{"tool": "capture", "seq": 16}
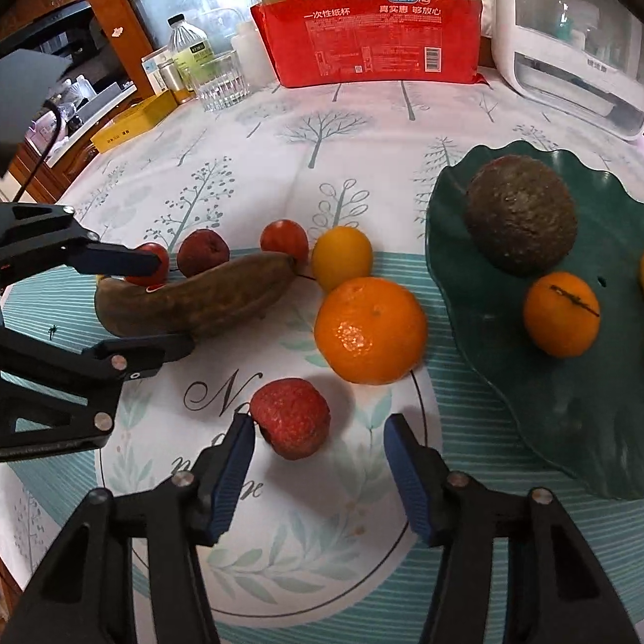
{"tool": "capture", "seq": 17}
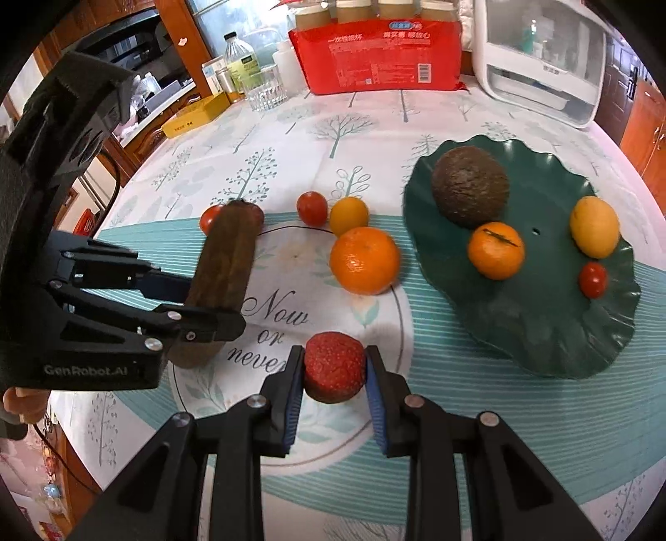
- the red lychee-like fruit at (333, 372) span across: 2.6 centimeters.
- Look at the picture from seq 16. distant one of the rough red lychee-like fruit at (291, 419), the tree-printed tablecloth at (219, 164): The tree-printed tablecloth.
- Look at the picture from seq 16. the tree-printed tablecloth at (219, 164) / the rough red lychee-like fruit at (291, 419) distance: 25.9 centimeters.
